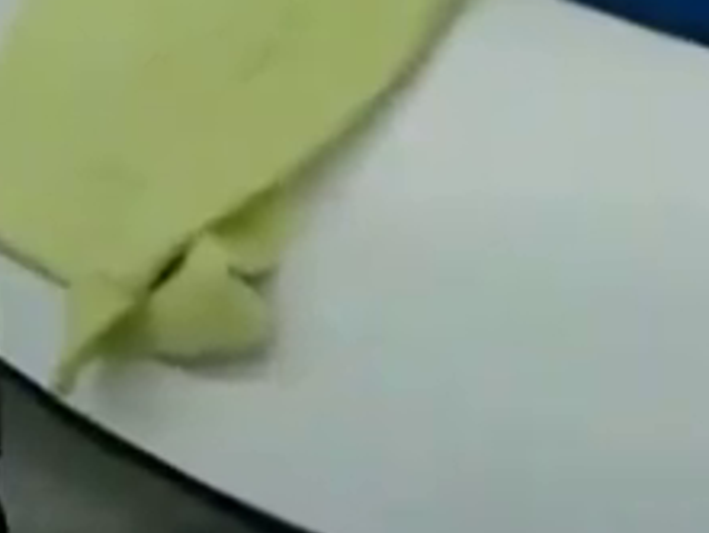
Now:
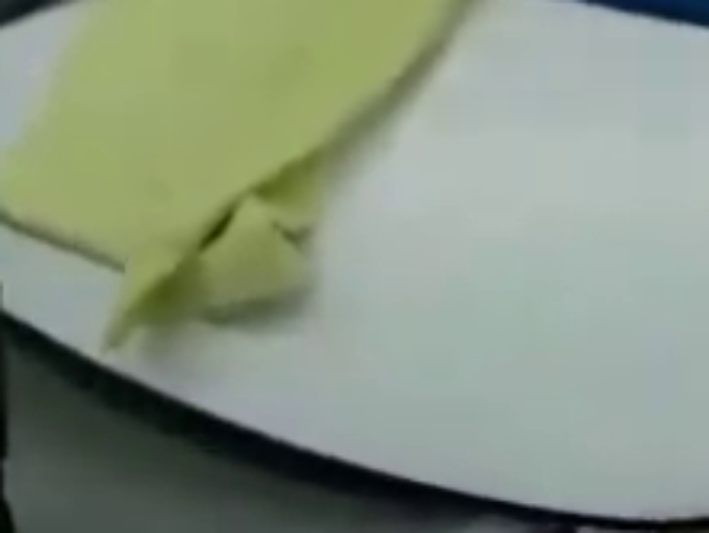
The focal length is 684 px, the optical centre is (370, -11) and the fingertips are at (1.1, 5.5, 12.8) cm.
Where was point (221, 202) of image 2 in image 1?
[173, 240]
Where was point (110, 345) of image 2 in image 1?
[62, 377]
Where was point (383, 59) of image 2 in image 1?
[363, 66]
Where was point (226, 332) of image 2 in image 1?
[184, 374]
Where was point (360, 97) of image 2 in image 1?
[335, 117]
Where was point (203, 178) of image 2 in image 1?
[163, 185]
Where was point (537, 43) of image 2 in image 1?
[539, 51]
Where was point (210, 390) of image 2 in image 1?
[166, 436]
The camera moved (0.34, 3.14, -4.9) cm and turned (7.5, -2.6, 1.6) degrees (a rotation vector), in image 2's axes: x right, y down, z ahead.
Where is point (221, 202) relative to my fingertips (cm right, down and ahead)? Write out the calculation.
Match in image 1: (173, 240)
Lens distortion: large, but it mostly cancels out here
Corrected for the turn = (173, 240) rotated by (-7.5, 2.6, -1.6) degrees = (204, 349)
Shift in y = 349 - 202 = 147 px
Pixels from centre = 349 - (-11) = 360 px
Depth = (focal length * move down - pixels from centre * move ahead) / shift = (684 * 3.14 - 360 * (-4.9)) / 147 = (2147.76 - (-1764)) / 147 = 3911.76 / 147 = 26.6 cm
Right of the camera: about -6.1 cm
Down from the camera: about 8.7 cm
Offset = (right, down, depth) - fingertips = (-6.1, 8.7, 26.6) - (1.1, 5.5, 12.8) = (-7.2, 3.2, 13.8) cm
Would closing now pinch that exact spot? no
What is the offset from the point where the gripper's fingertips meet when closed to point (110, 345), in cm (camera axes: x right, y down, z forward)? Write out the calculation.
Match in image 1: (62, 377)
Lens distortion: too large to triangulate
Estimated depth: about 23.8 cm
Right of the camera: about -10.7 cm
Down from the camera: about 14.6 cm
Offset = (right, down, depth) - fingertips = (-10.7, 14.6, 23.8) - (1.1, 5.5, 12.8) = (-11.8, 9.1, 11.0) cm
Would closing now pinch that exact spot? no
